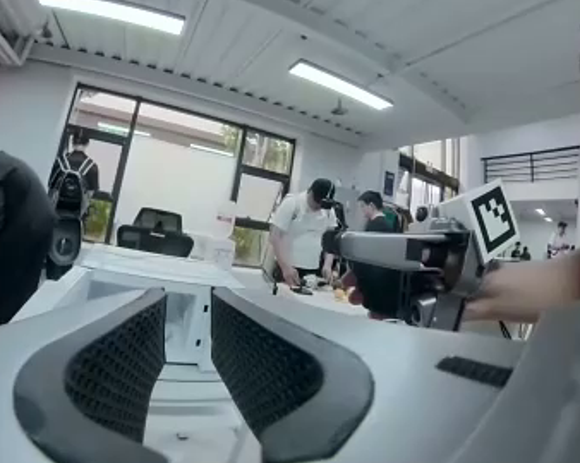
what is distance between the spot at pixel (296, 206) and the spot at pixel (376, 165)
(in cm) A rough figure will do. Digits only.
361

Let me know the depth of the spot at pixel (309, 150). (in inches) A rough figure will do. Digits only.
171

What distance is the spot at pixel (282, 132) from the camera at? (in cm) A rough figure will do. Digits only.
413

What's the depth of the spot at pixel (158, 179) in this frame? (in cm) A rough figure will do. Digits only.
331

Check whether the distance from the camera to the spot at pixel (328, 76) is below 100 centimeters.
no

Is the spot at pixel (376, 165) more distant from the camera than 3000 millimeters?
yes

